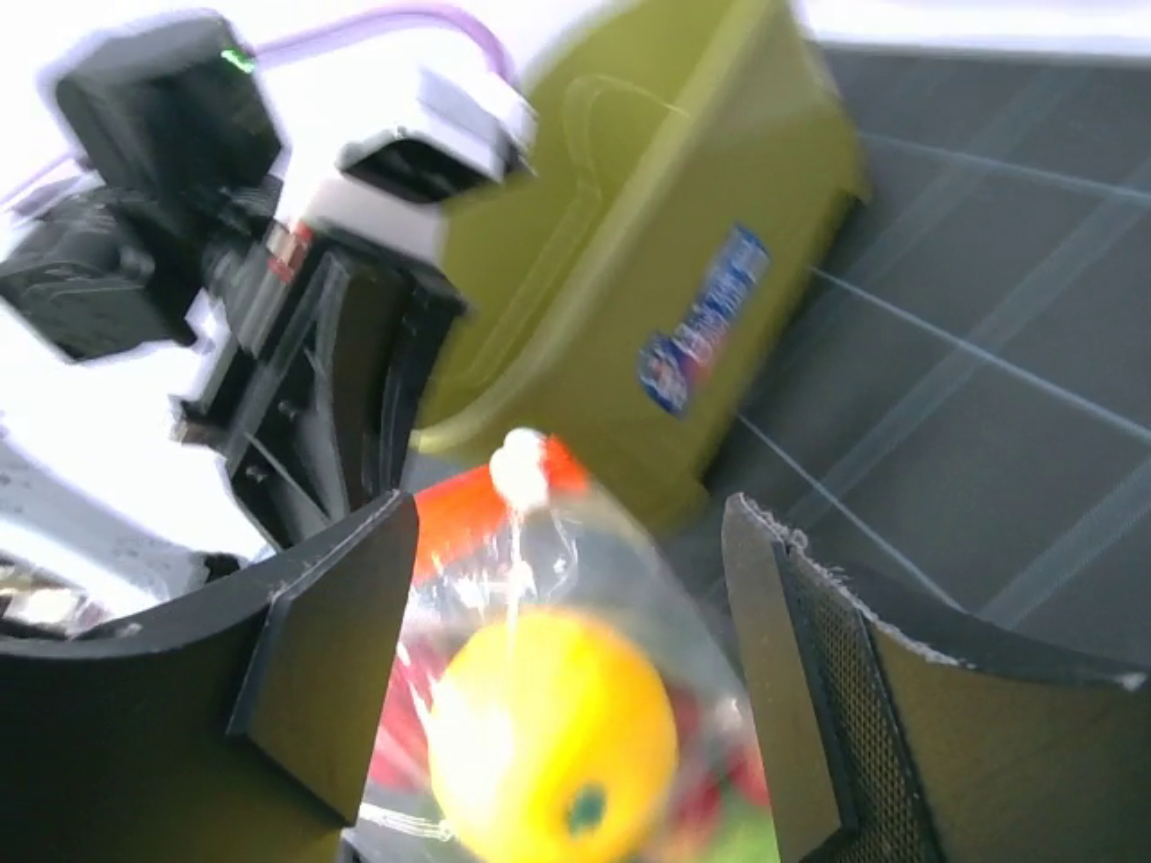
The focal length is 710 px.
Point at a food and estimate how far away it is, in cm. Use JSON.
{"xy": [553, 747], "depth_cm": 19.8}
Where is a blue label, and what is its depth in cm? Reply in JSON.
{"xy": [677, 360], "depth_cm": 39.3}
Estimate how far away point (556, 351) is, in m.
0.335
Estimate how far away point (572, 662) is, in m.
0.203
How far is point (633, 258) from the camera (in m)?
0.353
